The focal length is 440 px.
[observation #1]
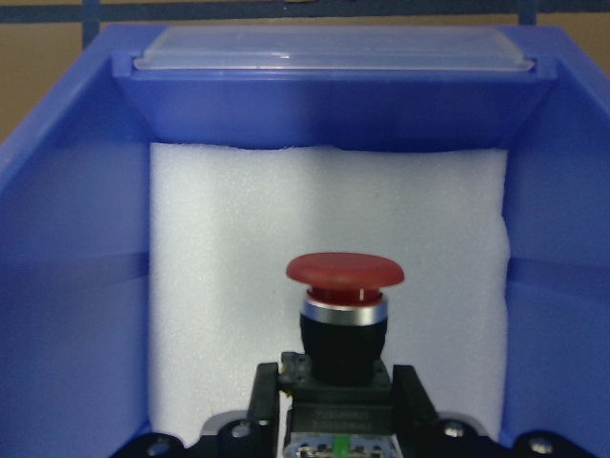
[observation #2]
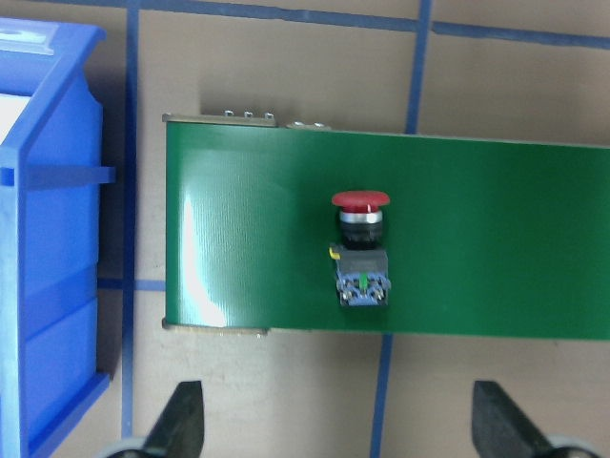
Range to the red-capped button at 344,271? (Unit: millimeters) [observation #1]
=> approximately 139 millimeters
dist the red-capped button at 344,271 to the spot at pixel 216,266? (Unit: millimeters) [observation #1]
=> approximately 93 millimeters
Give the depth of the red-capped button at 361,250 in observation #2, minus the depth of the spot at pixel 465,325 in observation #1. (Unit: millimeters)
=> 102 millimeters
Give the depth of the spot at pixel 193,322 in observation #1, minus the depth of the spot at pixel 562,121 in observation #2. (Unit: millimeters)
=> -171 millimeters
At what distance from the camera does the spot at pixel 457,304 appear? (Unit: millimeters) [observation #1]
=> approximately 212 millimeters
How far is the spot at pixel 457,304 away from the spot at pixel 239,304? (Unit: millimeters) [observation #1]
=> approximately 105 millimeters
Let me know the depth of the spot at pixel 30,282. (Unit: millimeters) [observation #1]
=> approximately 132 millimeters
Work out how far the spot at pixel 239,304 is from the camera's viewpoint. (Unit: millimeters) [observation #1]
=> approximately 214 millimeters
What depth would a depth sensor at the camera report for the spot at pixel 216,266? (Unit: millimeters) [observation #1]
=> approximately 214 millimeters
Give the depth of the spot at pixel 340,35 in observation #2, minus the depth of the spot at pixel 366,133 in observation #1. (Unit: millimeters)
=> 165 millimeters
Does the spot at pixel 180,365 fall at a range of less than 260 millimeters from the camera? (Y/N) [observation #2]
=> N
